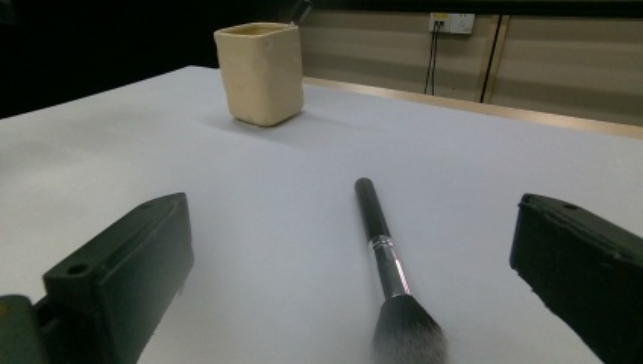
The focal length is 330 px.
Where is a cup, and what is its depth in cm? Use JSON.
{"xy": [258, 46], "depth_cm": 35.3}
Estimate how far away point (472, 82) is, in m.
1.43
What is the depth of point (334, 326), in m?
0.18
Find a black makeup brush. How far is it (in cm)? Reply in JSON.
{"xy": [410, 342], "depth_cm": 14.8}
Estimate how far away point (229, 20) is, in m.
1.26
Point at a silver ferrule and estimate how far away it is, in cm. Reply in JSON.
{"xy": [393, 282], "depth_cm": 18.3}
